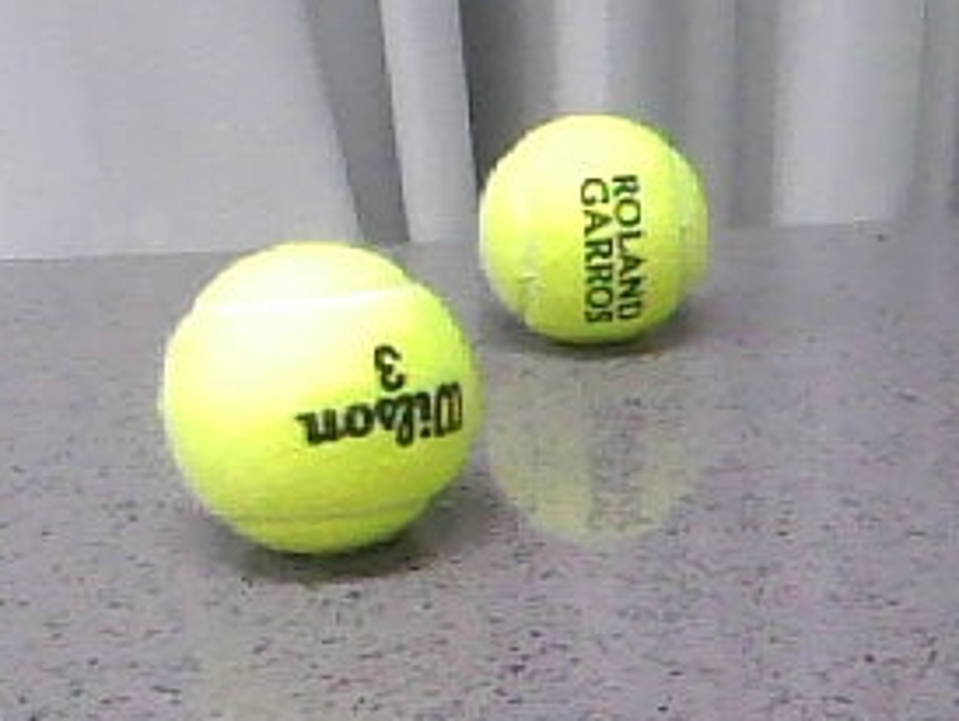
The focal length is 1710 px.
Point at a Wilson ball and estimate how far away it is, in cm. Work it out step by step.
Pixel: (316, 400)
Edges: (159, 399), (481, 399)
Apparent size = 481 - 159 = 322 px
Real size ~ 6.8 cm
Distance from the camera = focal length * real size / apparent size = 1710 * 6.8 / 322 = 36.1 cm
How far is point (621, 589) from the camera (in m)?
0.361
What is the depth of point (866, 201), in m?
0.647
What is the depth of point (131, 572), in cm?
37.8
